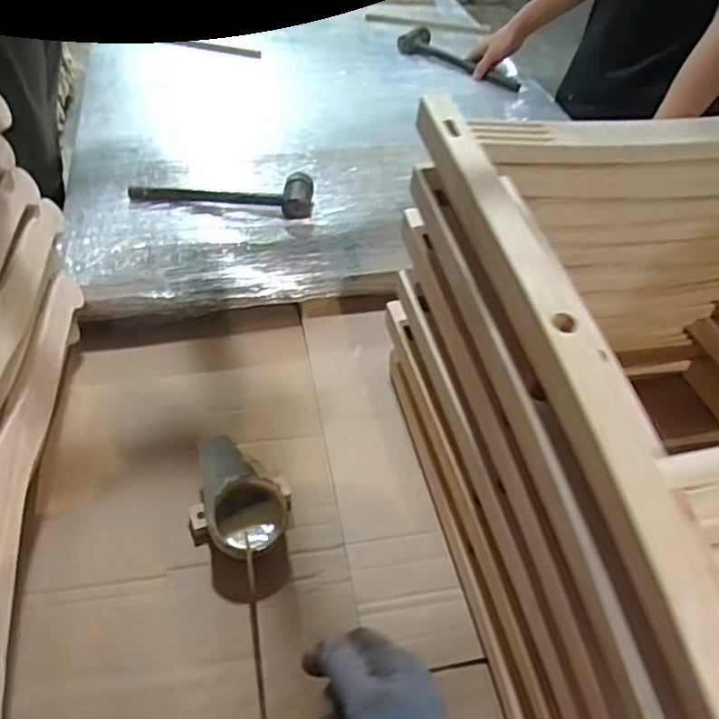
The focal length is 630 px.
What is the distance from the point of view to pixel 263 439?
79.8 cm

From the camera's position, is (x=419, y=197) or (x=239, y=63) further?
(x=239, y=63)

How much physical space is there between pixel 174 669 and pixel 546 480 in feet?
1.353

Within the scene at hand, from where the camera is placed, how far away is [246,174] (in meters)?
1.139

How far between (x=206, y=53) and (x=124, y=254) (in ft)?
2.705

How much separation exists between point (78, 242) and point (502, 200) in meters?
0.696

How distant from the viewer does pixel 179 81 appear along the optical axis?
1419mm

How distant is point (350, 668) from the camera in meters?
0.394

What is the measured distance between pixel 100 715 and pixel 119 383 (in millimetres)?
417

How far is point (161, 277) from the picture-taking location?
920 mm

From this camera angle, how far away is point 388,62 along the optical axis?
1.566 meters

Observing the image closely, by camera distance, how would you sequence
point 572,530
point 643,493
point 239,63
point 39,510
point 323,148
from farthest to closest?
1. point 239,63
2. point 323,148
3. point 39,510
4. point 572,530
5. point 643,493

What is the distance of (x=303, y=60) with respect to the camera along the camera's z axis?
1551 mm

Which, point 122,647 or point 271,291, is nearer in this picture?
point 122,647

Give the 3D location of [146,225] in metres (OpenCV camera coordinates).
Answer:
(-0.334, -0.209, 0.984)

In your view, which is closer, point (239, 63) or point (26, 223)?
point (26, 223)

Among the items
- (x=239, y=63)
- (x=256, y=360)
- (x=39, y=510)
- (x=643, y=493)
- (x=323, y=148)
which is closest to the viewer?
(x=643, y=493)

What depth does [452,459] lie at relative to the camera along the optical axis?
0.656 meters

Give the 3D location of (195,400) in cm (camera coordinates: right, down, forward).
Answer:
(-22.2, 5.6, 84.9)

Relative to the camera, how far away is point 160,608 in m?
0.651

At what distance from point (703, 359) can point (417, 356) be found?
44.2 cm

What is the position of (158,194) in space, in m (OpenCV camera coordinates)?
(-0.335, -0.275, 1.045)
